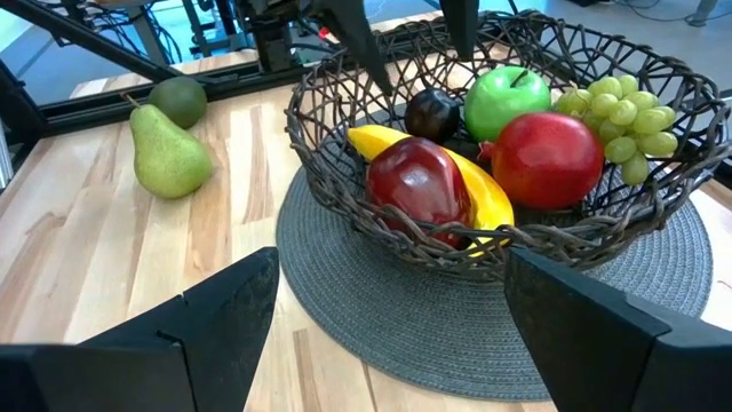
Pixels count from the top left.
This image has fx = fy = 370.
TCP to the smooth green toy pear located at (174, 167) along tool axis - 27 centimeters
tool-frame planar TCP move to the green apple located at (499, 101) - right: 11 centimeters and up: 2 centimeters
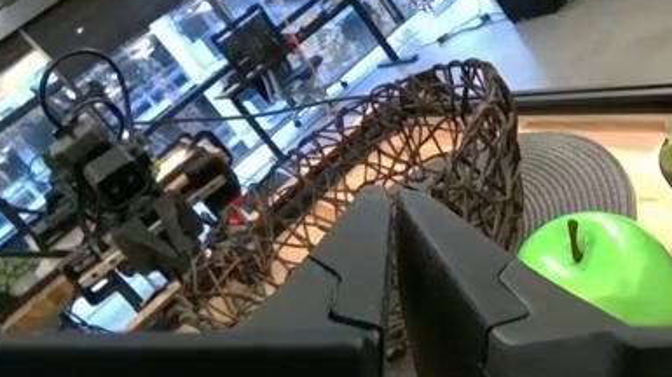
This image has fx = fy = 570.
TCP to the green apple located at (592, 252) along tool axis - 13 centimeters
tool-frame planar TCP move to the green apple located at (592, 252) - right: 10 centimeters and down: 10 centimeters
